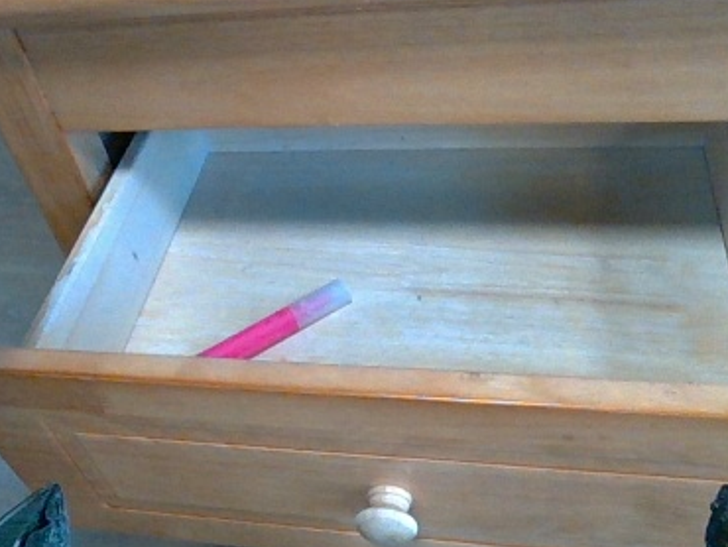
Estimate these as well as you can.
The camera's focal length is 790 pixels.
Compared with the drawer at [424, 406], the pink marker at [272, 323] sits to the left in the photo.
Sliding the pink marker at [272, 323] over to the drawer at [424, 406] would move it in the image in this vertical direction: down.
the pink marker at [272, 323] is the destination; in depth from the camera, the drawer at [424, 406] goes farther
